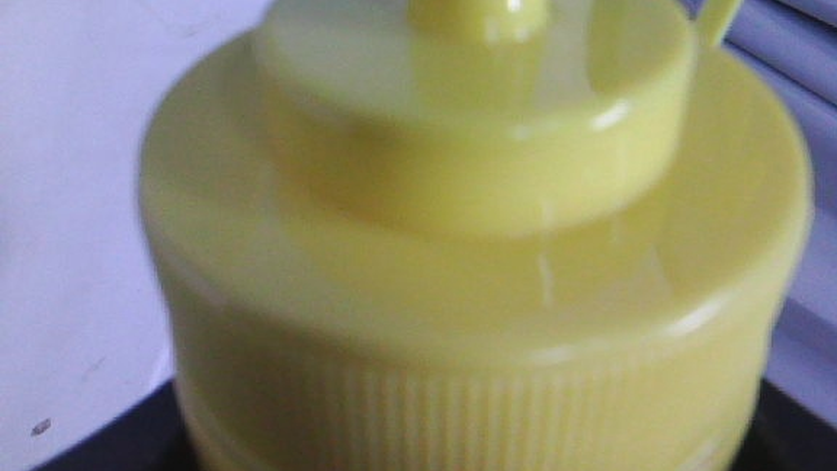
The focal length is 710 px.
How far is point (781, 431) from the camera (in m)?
0.07
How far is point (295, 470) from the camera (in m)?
0.06
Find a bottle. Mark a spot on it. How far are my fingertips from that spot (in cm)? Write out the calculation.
Where the fingertips would meet: at (478, 364), depth ≈ 11.7 cm
Bottle: at (475, 217), depth ≈ 5.9 cm
Forward = object depth - fingertip depth = 5.9 - 11.7 = -5.8 cm
Right of the fingertips ≈ -0.2 cm
Down from the fingertips ≈ -2.8 cm
Distance = sqrt(forward^2 + right^2 + down^2) = sqrt((-5.8)^2 + (-0.2)^2 + (-2.8)^2) = 6.4 cm
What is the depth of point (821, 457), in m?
0.07
